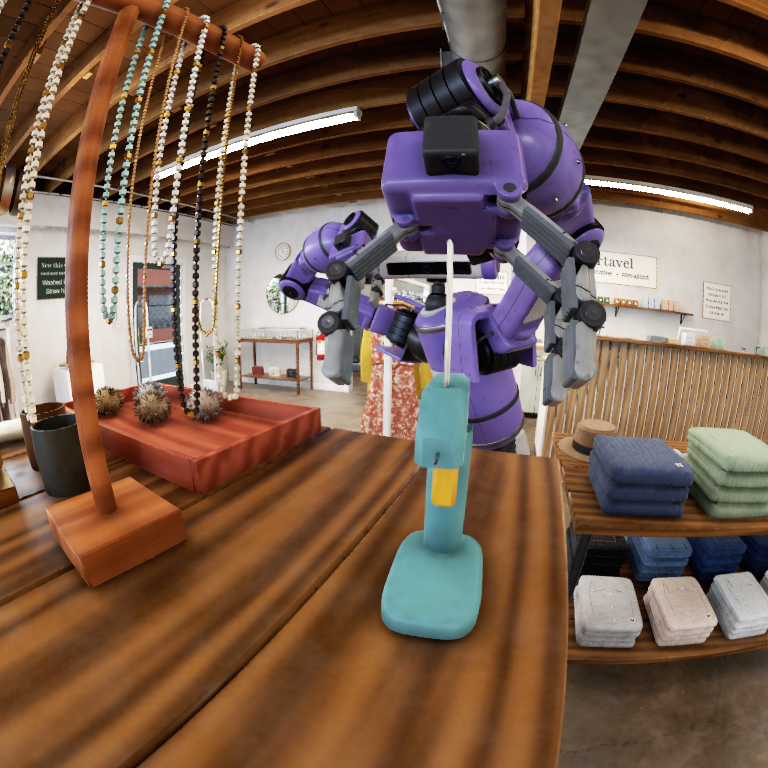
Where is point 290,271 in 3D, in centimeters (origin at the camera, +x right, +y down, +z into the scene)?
(-27.1, -32.6, 103.7)

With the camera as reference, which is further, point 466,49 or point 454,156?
point 466,49

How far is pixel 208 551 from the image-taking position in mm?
287

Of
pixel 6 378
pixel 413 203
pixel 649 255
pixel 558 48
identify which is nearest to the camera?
pixel 413 203

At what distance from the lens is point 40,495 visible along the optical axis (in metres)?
0.315

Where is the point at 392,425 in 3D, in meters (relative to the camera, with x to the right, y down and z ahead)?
(0.063, 0.309, 2.795)

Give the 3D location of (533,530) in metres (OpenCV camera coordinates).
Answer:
(0.147, 0.144, 0.332)

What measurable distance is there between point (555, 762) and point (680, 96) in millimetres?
3280

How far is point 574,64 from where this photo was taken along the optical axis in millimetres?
1163

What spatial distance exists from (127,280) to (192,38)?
0.282 m

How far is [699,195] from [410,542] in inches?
186.12

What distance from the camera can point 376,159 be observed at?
3.500 m

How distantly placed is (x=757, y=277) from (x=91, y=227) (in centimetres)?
910.7

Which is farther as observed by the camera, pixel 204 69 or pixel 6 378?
pixel 6 378

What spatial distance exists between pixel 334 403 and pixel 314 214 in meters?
3.001

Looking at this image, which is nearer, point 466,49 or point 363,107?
point 466,49

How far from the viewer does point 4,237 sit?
2.468 meters

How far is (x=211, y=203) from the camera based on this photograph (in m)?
4.756

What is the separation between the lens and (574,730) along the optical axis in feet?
2.521

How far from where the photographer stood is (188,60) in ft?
5.378

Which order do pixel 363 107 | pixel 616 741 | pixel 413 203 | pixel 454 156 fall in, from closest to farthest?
1. pixel 454 156
2. pixel 413 203
3. pixel 616 741
4. pixel 363 107

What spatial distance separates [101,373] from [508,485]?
455.8cm

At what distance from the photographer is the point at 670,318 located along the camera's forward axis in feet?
13.337
